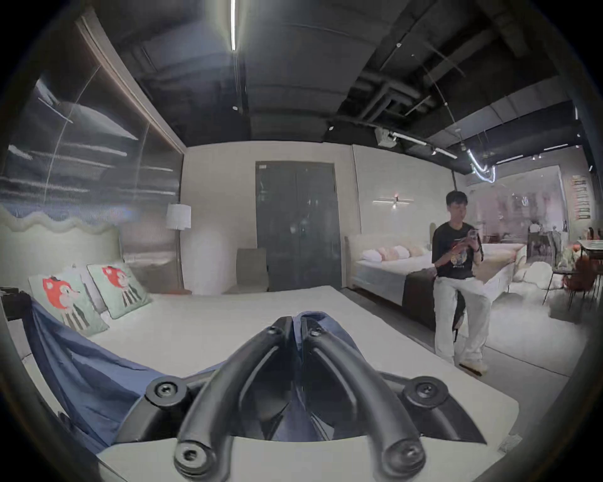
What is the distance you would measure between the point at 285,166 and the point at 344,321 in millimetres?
2819

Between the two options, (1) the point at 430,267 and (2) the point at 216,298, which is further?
(1) the point at 430,267

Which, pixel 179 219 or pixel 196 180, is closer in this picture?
pixel 179 219

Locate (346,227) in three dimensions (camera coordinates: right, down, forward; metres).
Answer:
(0.818, -0.266, 3.174)

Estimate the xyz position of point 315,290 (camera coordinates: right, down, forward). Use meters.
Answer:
(0.106, 0.376, 1.359)

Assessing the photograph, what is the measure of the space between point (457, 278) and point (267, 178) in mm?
2955

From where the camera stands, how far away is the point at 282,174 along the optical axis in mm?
2959

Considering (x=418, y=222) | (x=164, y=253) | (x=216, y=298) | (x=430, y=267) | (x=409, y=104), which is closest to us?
(x=216, y=298)

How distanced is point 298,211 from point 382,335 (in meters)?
2.594

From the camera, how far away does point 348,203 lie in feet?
10.448

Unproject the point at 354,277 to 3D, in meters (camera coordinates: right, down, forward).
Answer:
(0.899, 0.604, 2.934)

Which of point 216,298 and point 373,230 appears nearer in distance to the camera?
point 216,298

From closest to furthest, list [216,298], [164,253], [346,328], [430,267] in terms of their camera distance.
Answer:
1. [346,328]
2. [216,298]
3. [430,267]
4. [164,253]

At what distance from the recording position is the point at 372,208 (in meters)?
3.262

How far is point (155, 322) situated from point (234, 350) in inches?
21.52

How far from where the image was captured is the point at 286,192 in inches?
117.08

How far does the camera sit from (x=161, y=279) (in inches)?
74.59

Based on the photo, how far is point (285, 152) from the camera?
2963 mm

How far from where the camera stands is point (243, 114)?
6.934 ft

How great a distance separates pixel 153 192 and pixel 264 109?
1.927 meters

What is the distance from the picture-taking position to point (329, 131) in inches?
123.16

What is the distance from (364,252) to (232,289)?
2121mm

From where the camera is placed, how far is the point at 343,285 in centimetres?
316.2
